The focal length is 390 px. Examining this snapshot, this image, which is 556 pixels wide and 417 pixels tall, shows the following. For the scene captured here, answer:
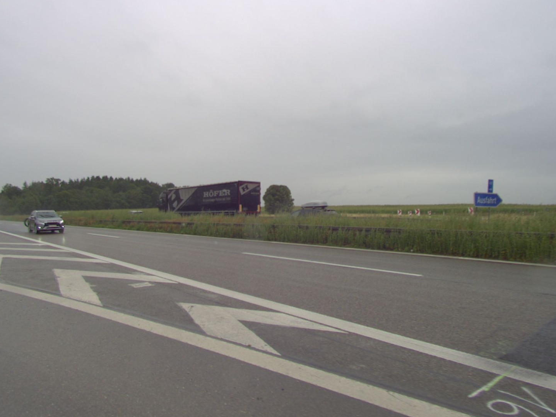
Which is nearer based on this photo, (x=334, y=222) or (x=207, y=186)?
(x=334, y=222)

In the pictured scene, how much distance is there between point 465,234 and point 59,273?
11149 mm

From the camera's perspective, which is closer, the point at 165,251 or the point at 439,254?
the point at 439,254

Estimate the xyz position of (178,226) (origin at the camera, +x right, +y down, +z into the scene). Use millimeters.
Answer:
(-6693, 1144, 25565)

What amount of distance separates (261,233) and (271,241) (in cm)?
91

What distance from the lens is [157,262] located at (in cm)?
1109

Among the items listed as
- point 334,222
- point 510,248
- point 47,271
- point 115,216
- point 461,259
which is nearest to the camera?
point 47,271

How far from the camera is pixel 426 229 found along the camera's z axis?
1289cm

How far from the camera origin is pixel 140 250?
1432cm

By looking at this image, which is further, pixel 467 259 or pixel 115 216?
pixel 115 216

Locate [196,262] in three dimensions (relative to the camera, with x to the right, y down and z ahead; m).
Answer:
(-2.32, 1.48, 10.79)

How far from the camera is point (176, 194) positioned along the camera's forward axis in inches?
1680

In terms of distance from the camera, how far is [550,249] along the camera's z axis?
1026 centimetres

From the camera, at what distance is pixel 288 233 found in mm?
17221

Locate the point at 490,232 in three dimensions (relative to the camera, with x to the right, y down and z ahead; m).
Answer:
(6.02, 0.67, 11.41)

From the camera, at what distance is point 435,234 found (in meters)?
12.8

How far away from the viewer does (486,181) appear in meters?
27.3

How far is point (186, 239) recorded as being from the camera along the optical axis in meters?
20.4

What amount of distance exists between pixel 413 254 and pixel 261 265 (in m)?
5.45

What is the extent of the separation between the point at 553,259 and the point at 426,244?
10.9 feet

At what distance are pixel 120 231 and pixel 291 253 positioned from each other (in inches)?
930

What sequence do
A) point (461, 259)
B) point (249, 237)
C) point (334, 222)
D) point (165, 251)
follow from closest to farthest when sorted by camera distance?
point (461, 259), point (165, 251), point (334, 222), point (249, 237)

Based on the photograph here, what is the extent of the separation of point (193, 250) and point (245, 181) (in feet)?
61.6
